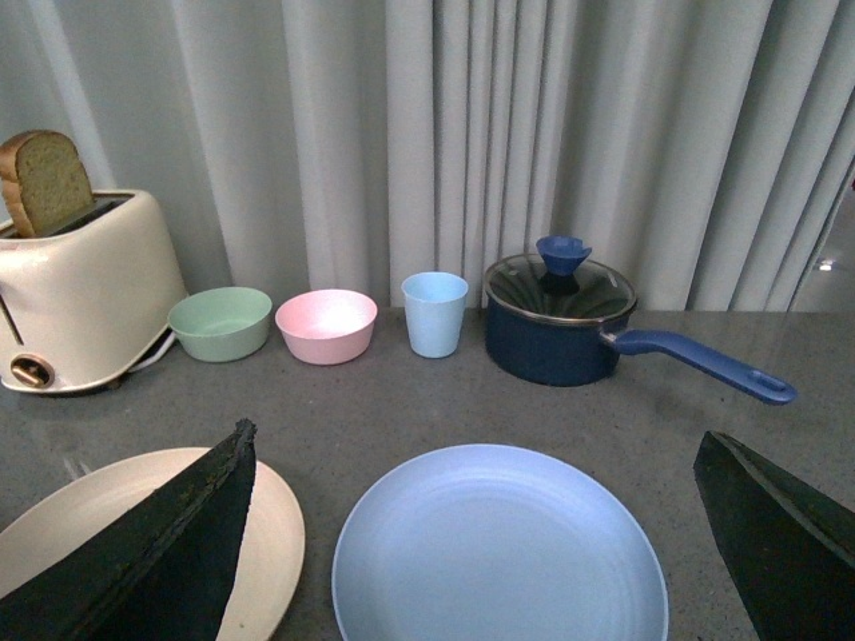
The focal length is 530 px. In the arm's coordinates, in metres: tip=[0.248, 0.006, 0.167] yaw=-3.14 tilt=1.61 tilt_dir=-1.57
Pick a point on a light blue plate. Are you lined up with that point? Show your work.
Light blue plate: pixel (501, 548)
Spot straight below the gripper: below the picture
Offset right in the picture ≈ 0.038 m
Offset up in the picture ≈ 0.194 m
Picture right, in the arm's axes = (cos(yaw), sin(yaw)) = (cos(-3.14), sin(-3.14)) = (-1.000, -0.002)
Picture up, in the arm's axes = (-sin(yaw), cos(yaw)) = (0.002, -1.000)
Move = offset right · picture right + offset up · picture up = 0.038 · (-1.000, -0.002) + 0.194 · (0.002, -1.000) = (-0.038, -0.194) m
Goal = tip + move = (0.248, 0.006) + (-0.038, -0.194) = (0.210, -0.188) m
Length of the move = √((-0.038)² + (-0.194)²) = 0.198 m
Lined up (within 0.02 m)? 0.198 ≥ 0.02, so no
